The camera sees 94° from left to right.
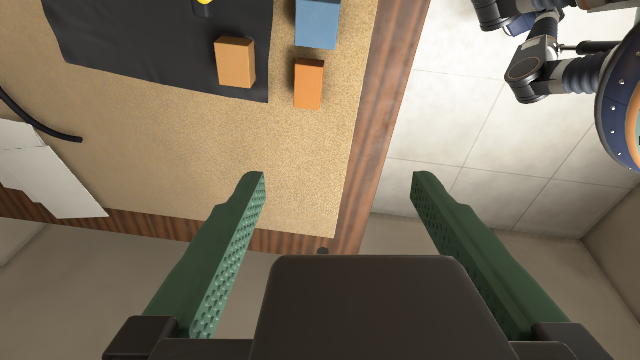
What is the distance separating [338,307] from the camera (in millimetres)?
40

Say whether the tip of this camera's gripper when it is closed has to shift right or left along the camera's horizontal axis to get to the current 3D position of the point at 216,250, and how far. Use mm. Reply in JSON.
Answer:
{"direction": "left", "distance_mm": 45}

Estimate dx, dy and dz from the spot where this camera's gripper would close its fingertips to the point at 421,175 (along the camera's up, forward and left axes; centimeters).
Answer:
(0.5, -1.1, -4.3)

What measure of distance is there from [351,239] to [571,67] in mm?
807

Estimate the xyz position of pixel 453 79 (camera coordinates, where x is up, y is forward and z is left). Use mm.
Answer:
(464, 1392, -616)

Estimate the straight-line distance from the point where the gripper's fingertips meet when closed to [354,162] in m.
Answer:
0.674

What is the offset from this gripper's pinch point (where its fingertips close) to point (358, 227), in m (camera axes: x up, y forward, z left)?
(-0.156, 0.838, -0.119)

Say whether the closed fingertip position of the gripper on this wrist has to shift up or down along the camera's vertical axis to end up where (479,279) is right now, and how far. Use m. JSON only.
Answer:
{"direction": "down", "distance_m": 0.028}

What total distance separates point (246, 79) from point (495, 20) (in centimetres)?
69.8

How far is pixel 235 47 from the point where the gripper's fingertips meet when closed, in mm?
545

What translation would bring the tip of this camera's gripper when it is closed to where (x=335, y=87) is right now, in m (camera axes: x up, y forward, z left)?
(0.215, 0.525, -0.026)

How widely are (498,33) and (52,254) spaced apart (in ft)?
7.769

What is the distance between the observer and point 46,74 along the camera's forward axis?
0.744 metres

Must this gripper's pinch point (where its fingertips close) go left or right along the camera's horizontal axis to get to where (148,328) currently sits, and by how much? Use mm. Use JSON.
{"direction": "left", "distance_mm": 50}

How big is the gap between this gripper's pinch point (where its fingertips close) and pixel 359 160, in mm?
671

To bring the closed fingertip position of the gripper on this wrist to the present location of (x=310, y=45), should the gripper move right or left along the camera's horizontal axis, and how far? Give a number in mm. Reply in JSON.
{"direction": "left", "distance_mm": 28}

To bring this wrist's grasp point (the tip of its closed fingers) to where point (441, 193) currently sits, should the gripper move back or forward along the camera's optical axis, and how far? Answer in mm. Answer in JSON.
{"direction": "back", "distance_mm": 30}

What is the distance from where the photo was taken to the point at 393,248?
1785 mm

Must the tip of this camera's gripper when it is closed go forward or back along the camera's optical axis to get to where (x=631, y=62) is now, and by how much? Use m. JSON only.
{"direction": "forward", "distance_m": 0.275}

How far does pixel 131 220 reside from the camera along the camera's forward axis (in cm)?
110.1
